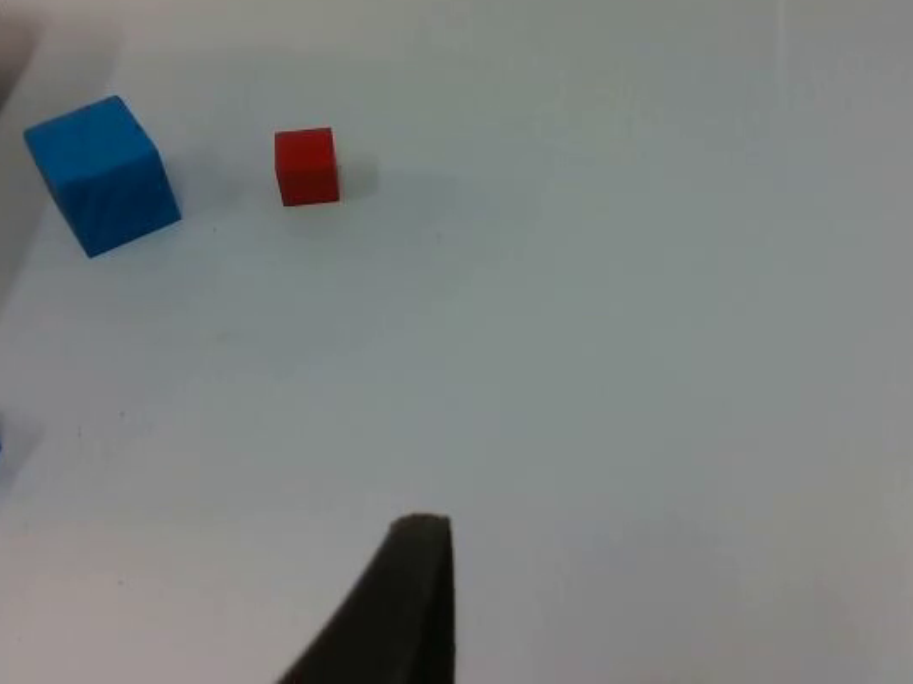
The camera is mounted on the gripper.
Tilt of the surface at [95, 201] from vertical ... 2 degrees
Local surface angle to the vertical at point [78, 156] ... 89 degrees
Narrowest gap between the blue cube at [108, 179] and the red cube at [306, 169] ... 5.1 centimetres
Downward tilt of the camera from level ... 52 degrees
